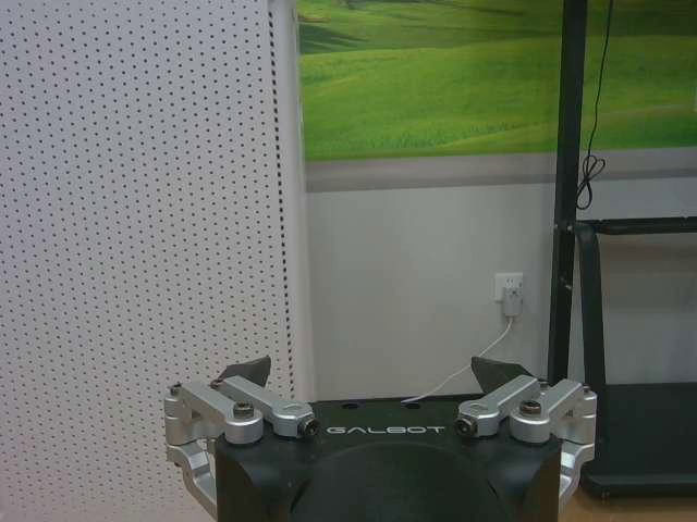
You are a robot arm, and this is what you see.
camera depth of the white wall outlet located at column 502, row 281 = 124 cm
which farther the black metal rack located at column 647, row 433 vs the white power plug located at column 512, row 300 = the white power plug
